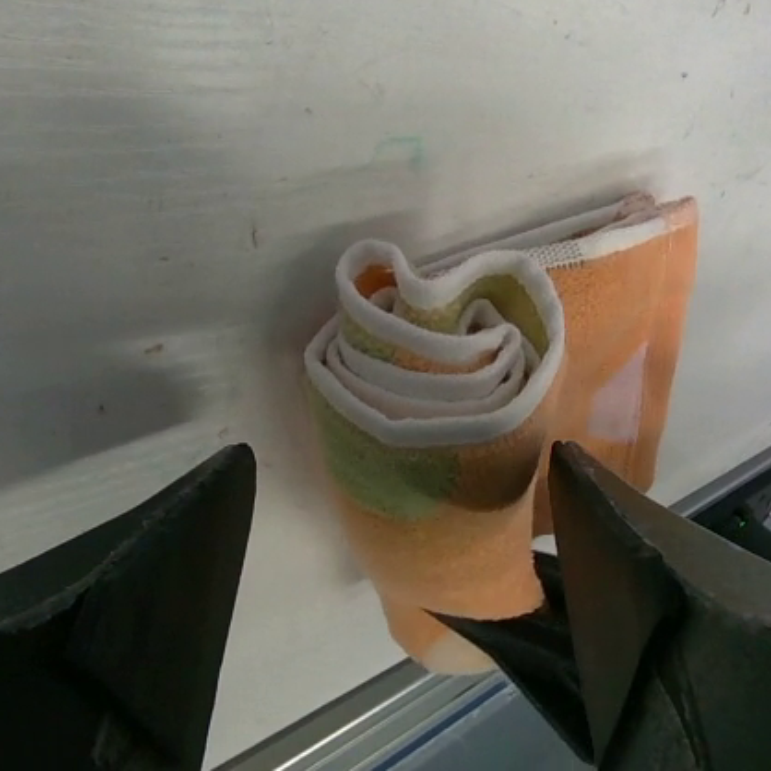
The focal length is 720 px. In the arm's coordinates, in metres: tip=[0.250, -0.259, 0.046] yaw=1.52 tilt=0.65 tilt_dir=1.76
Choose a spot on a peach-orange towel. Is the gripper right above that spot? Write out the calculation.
Peach-orange towel: at (469, 421)
Going straight down, the gripper lands at: (404, 453)
Offset right in the picture ≈ 0.008 m
Offset up in the picture ≈ 0.012 m
Picture right, in the arm's axes = (cos(yaw), sin(yaw)) = (cos(1.52), sin(1.52)) = (0.051, 0.999)
Picture up, in the arm's axes = (-sin(yaw), cos(yaw)) = (-0.999, 0.051)
Move = offset right × picture right + offset up × picture up = 0.008 × (0.051, 0.999) + 0.012 × (-0.999, 0.051) = (-0.012, 0.009) m
Goal = tip + move = (0.250, -0.259) + (-0.012, 0.009) = (0.238, -0.250) m
Length of the move = √((-0.012)² + 0.009²) = 0.015 m
Lined up (within 0.02 m)? 0.015 < 0.02, so yes
